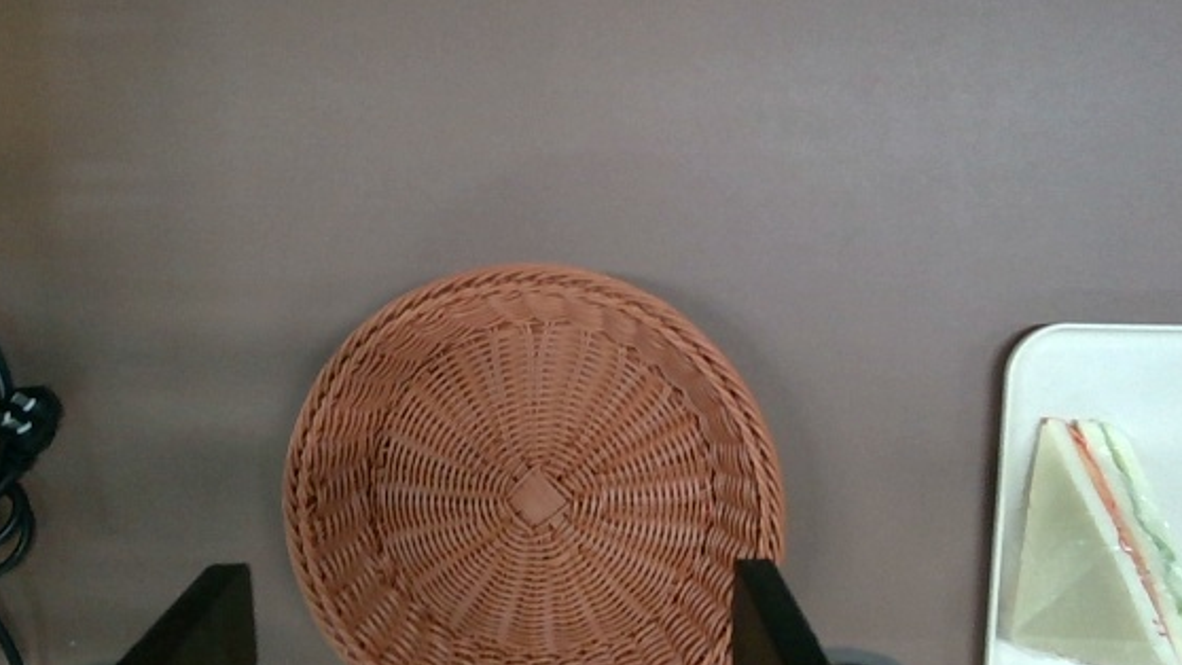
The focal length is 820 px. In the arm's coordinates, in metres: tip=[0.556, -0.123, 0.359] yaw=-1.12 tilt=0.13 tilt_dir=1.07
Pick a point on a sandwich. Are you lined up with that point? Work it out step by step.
Sandwich: at (1104, 553)
Going straight down, the gripper lands at: (615, 348)
Gap right in the image ≈ 0.270 m
Gap up in the image ≈ -0.112 m
Image right, in the arm's axes = (cos(yaw), sin(yaw)) = (cos(-1.12), sin(-1.12)) = (0.436, -0.900)
Image up, in the arm's axes = (-sin(yaw), cos(yaw)) = (0.900, 0.436)
Move = gap right · image right + gap up · image up = 0.270 · (0.436, -0.900) + (-0.112) · (0.900, 0.436) = (0.017, -0.292) m
Target = tip + move = (0.556, -0.123) + (0.017, -0.292) = (0.573, -0.415) m
Distance to move = √(0.017² + (-0.292)²) = 0.292 m
Lined up (within 0.02 m)? 0.292 ≥ 0.02, so no
